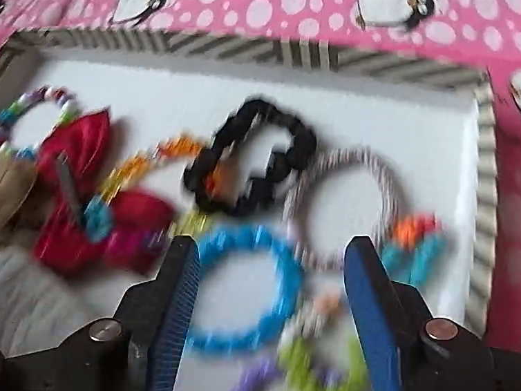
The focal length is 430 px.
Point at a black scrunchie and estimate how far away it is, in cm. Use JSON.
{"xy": [258, 197], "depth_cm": 19.7}
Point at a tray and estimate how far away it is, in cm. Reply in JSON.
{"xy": [423, 113], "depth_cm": 21.5}
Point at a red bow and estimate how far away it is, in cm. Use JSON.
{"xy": [143, 216], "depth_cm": 20.0}
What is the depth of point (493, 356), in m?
0.067
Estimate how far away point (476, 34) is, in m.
0.237
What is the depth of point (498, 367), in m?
0.065
